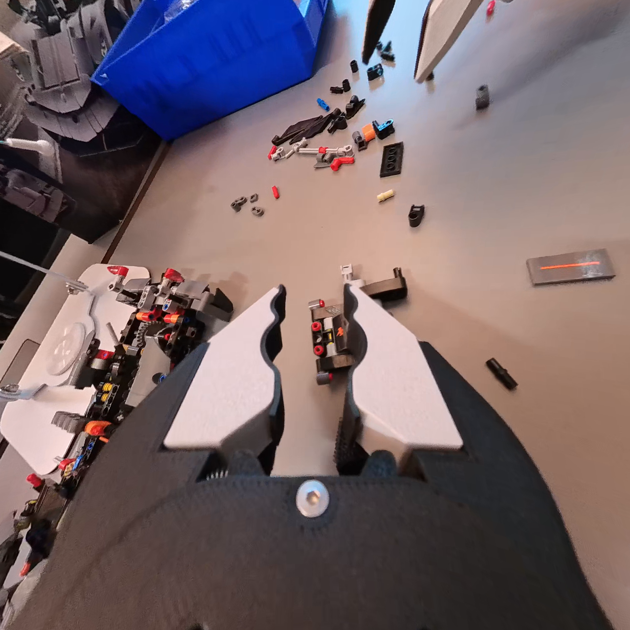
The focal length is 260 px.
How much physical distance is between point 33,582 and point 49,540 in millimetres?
27

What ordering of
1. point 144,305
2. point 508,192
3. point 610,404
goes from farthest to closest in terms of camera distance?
point 144,305, point 508,192, point 610,404

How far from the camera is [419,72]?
5.73 inches

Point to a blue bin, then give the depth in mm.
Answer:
(218,64), 312 mm

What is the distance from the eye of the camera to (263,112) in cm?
33.7

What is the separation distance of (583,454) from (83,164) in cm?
54.8

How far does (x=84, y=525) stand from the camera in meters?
0.049

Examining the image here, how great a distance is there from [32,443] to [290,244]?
339 millimetres

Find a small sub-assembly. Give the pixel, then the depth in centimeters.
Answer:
[329, 337], 16.9 centimeters

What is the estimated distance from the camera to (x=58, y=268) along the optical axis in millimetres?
429

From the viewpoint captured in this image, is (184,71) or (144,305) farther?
(184,71)

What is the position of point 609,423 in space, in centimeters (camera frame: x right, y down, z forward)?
(12.7, 4.7, 11.4)

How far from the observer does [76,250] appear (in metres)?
0.424

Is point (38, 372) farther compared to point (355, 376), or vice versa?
point (38, 372)

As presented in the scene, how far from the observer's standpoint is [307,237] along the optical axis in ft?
0.744

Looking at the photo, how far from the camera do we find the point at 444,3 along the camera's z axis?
126 millimetres

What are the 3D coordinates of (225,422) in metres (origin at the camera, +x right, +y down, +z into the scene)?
(-0.023, 0.027, 0.067)

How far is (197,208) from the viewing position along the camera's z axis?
31.9cm

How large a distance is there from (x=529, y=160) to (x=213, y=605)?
0.810 feet
